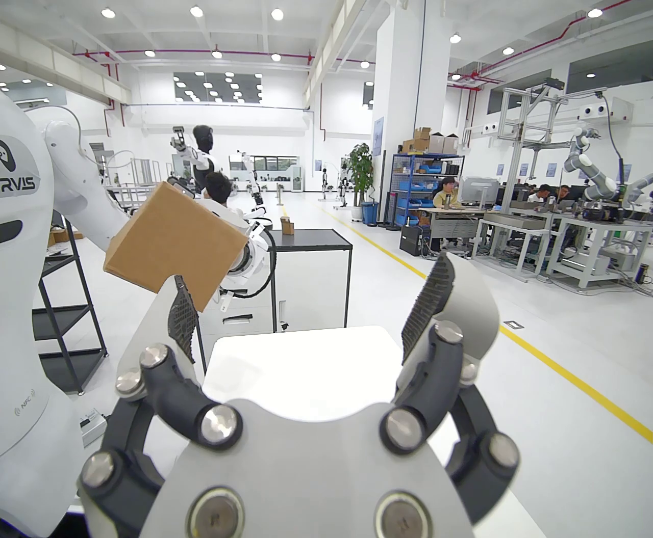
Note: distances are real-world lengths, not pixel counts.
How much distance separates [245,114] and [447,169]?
487.3 cm

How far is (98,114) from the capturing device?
5.487m

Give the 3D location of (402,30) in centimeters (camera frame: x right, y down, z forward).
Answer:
(157.1, -405.6, 391.9)

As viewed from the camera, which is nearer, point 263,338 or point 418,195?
point 263,338

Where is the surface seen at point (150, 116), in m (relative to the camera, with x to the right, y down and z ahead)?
(-3.899, -3.583, 5.749)

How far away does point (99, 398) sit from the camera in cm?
126.9

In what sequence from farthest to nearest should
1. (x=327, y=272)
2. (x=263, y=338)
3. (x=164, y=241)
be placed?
(x=327, y=272)
(x=263, y=338)
(x=164, y=241)

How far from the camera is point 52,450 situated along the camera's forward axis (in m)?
0.319

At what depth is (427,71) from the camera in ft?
13.734

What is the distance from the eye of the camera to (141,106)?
223.11 inches

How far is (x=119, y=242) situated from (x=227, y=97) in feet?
24.380

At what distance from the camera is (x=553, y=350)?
1709 mm

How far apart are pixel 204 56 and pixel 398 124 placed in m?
5.104

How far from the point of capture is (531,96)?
308.6 centimetres

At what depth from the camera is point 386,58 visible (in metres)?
4.187

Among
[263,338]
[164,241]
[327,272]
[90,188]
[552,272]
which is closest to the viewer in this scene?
[164,241]

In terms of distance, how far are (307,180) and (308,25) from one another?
3.307m

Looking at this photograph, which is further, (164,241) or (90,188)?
(90,188)

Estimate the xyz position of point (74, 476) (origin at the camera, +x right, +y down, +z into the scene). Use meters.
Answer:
(-0.386, 0.348, 0.365)

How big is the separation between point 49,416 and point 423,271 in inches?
131.57

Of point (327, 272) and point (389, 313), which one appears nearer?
point (327, 272)

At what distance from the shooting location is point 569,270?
271.8cm

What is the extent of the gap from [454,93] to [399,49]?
9.600 feet
